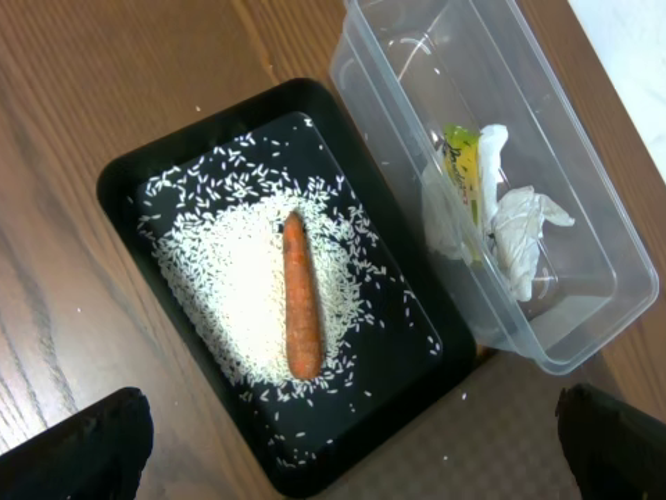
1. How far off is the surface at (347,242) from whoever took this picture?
The surface at (347,242) sits about 0.385 m away.
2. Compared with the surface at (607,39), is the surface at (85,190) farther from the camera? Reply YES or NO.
NO
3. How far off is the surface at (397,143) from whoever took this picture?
Its depth is about 0.345 m.
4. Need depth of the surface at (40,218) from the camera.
0.333 m from the camera.
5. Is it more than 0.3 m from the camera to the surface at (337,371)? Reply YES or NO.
YES
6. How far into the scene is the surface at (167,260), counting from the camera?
About 0.347 m.
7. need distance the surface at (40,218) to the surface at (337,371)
About 0.250 m, straight-line.
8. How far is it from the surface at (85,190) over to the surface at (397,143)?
Straight line: 0.237 m.
